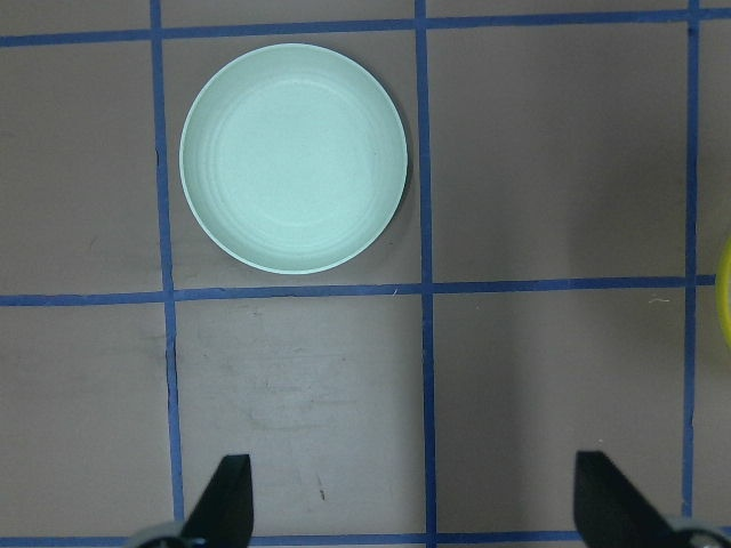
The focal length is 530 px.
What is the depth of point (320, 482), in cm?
50.6
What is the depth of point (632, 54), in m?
0.476
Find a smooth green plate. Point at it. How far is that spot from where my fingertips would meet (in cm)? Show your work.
Where the fingertips would meet: at (409, 465), depth ≈ 16.0 cm
Smooth green plate: at (292, 145), depth ≈ 48.4 cm
Forward = object depth - fingertip depth = 48.4 - 16.0 = 32.4 cm
Right of the fingertips ≈ -8.3 cm
Down from the fingertips ≈ -17.5 cm
Straight-line distance = √(forward² + right² + down²) = √(32.4² + (-8.3)² + (-17.5)²) = 37.7 cm
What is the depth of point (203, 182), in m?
0.479
